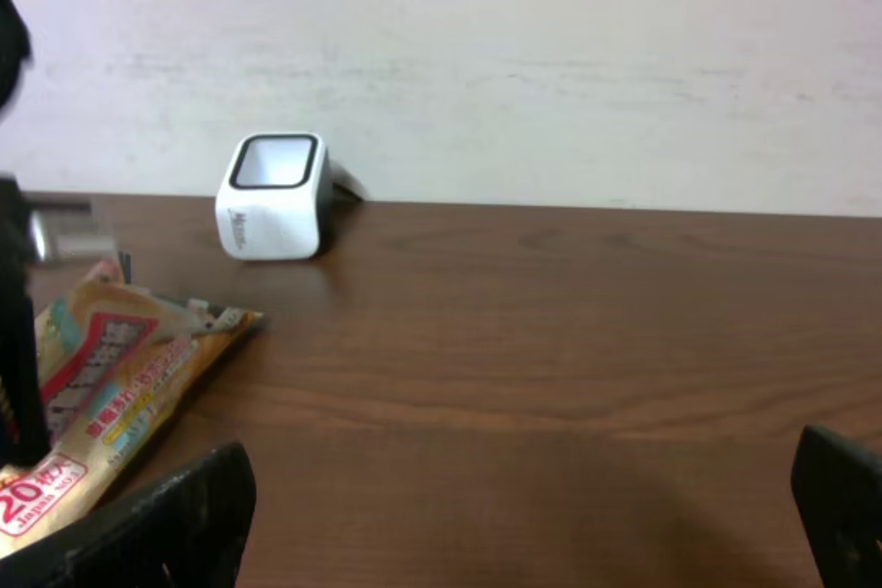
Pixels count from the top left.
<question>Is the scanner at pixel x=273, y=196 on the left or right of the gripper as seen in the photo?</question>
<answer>Left</answer>
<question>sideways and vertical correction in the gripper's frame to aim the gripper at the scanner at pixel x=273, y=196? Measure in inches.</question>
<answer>8.4 in left; 1.8 in down</answer>
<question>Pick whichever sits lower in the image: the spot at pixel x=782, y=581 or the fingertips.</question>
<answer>The spot at pixel x=782, y=581</answer>
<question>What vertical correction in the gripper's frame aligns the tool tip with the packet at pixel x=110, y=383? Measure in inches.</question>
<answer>4.0 in down</answer>
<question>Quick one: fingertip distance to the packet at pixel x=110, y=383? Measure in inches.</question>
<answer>Roughly 12.1 in</answer>
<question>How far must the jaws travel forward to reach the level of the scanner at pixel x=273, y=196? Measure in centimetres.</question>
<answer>Roughly 38.1 cm</answer>
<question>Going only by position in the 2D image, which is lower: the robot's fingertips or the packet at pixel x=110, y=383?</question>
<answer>The robot's fingertips</answer>
